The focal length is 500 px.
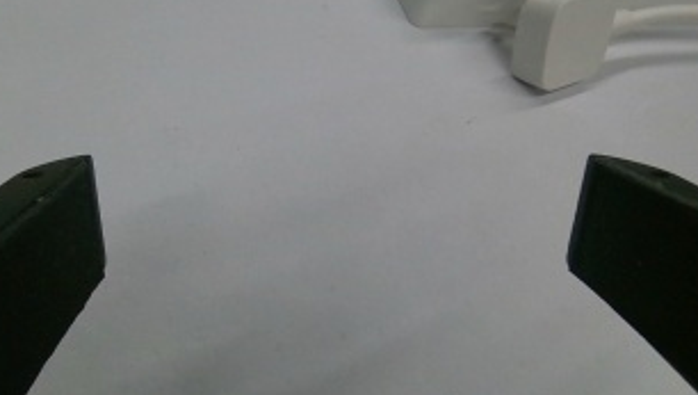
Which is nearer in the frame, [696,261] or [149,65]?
[696,261]

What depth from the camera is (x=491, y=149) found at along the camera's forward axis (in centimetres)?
18.6

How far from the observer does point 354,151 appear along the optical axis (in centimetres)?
17.1

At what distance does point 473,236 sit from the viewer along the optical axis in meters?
0.163

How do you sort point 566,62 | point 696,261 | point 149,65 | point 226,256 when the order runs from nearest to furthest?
point 696,261, point 226,256, point 149,65, point 566,62

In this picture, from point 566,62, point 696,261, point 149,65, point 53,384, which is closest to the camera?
point 696,261

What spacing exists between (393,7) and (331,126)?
81 millimetres

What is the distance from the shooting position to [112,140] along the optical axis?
0.498 ft

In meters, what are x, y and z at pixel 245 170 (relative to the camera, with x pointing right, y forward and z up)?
(-0.034, 0.157, 0.009)

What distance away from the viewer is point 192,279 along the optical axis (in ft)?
0.441

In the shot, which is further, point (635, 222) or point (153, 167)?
point (153, 167)

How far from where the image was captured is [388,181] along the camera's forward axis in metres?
0.168

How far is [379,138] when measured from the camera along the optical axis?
17.7 centimetres

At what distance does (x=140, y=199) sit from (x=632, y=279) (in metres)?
0.123

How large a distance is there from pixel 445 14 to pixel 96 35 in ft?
0.468

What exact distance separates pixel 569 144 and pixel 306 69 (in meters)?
0.104

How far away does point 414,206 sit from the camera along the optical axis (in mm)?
164

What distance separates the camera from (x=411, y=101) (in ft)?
0.626

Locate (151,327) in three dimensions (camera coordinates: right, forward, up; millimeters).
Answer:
(-51, 125, -33)

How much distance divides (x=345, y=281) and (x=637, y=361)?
87mm

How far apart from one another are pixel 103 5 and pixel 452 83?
0.142 metres

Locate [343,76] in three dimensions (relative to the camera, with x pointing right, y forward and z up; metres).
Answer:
(-0.003, 0.190, 0.047)

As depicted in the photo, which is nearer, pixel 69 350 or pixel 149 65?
pixel 69 350
